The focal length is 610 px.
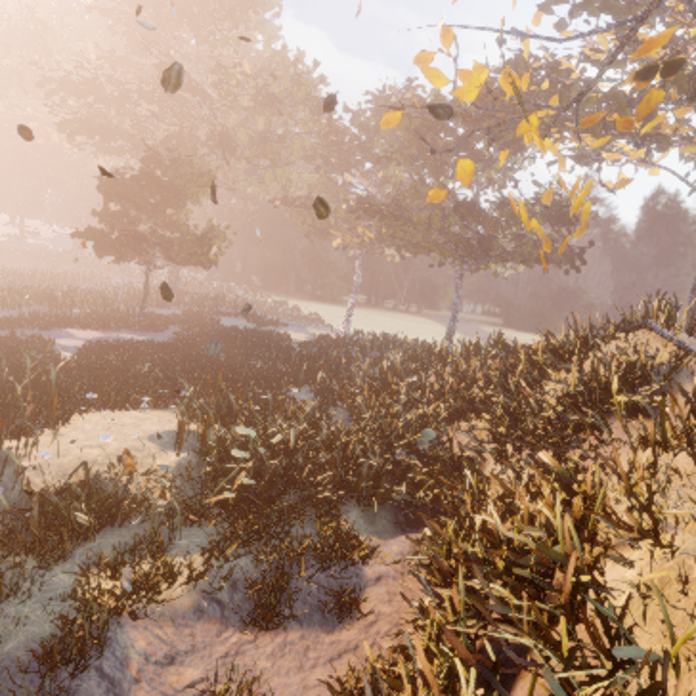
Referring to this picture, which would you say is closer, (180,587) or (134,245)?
(180,587)

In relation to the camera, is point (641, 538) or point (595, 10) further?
point (595, 10)

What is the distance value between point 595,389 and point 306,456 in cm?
640

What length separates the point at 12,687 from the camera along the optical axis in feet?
25.8

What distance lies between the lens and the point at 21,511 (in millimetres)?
11276

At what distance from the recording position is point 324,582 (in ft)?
35.7

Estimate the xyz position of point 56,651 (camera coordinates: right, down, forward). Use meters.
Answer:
(-3.47, 3.58, 7.96)

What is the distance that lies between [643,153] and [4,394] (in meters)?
30.0

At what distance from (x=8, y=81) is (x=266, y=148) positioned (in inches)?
994

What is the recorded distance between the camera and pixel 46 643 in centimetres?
855

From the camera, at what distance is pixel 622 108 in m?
26.0

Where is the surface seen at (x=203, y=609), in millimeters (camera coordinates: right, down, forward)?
(-2208, 3995, 10137)

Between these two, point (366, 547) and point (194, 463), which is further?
point (194, 463)

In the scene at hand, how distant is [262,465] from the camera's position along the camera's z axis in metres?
13.5

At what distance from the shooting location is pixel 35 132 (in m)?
62.9

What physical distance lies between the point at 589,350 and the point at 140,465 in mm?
10529

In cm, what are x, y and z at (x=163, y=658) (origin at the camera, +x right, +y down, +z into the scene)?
(-252, 423, 911)

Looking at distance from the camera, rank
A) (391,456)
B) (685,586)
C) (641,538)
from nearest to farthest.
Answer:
(685,586) < (641,538) < (391,456)

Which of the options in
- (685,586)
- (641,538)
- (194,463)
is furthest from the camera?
(194,463)

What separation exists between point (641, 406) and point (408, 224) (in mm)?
28261

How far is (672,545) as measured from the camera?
6.04 meters

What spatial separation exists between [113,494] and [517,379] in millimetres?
9457

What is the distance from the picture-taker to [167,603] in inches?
391
